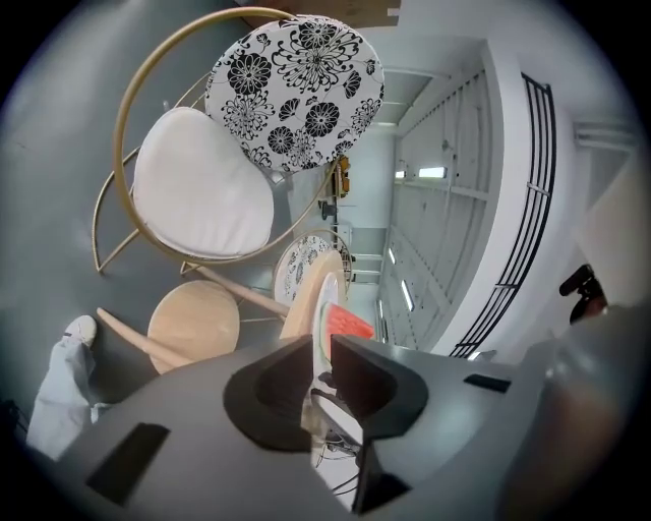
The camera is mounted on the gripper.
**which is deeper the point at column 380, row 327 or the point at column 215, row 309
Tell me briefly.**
The point at column 380, row 327, I'd say.

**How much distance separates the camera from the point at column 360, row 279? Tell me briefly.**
It's roughly 584.2 cm from the lens.

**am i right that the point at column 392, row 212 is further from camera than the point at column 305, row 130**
Yep

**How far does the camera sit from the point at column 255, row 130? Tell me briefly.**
Maybe 29.4 cm.

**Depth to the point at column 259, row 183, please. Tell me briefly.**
Its depth is about 41.8 cm.

